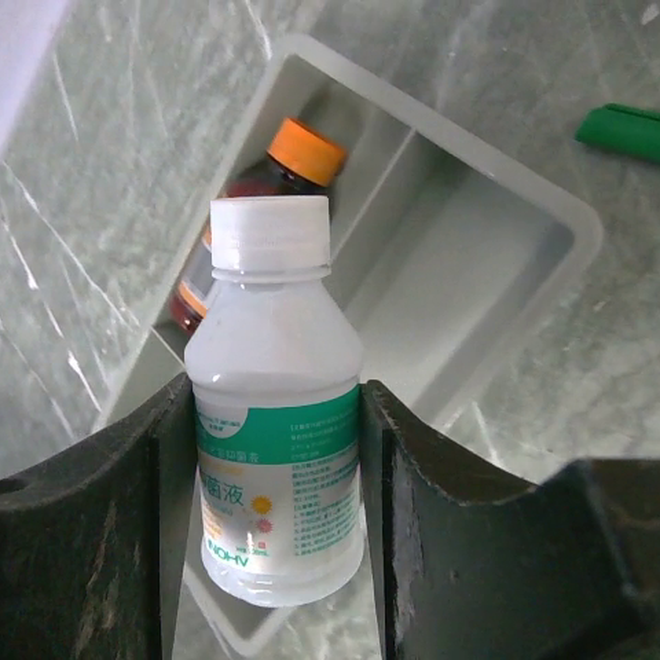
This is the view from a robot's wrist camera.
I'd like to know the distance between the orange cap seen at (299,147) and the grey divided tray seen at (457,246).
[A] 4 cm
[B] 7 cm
B
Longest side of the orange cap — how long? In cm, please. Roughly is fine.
3 cm.
